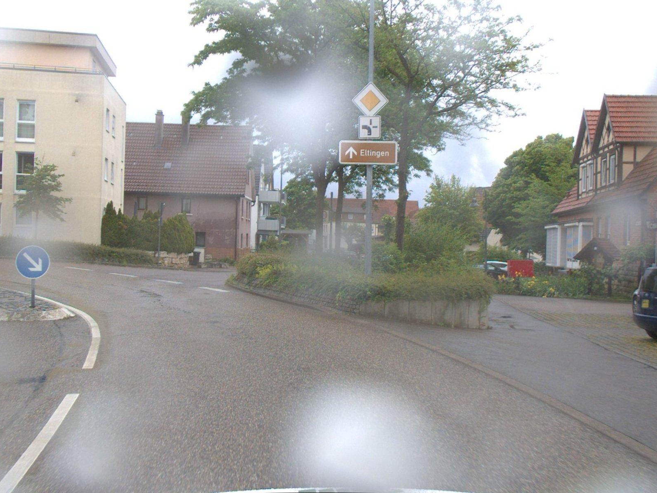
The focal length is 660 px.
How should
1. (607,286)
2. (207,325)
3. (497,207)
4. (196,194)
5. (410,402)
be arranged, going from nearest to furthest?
(410,402) → (207,325) → (607,286) → (196,194) → (497,207)

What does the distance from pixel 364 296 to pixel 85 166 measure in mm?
28037

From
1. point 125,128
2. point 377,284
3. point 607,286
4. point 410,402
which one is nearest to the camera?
point 410,402

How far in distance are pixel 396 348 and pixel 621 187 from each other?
24.4 meters

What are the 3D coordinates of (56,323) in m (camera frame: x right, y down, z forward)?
(-4.92, 1.33, 11.92)

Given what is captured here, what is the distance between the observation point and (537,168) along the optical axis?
189ft

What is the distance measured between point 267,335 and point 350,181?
56.7ft

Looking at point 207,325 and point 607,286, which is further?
point 607,286

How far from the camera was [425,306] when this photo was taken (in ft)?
44.3

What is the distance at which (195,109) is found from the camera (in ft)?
75.1

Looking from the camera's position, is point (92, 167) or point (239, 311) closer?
point (239, 311)

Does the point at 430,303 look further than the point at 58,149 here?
No

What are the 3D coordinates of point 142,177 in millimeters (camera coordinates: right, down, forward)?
(-14253, -5058, 50579)

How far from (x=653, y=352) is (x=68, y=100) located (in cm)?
3336

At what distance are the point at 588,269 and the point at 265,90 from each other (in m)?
17.1

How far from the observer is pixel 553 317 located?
1951cm

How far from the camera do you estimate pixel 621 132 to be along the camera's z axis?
101 feet

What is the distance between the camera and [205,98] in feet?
74.5

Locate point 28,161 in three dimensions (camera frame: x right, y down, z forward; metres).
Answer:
(-18.49, -4.97, 40.47)

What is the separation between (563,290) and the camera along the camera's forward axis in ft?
98.4

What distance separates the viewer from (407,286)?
14.2 metres

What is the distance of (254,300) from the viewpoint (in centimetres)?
1610

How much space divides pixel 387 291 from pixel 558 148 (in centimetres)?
3951
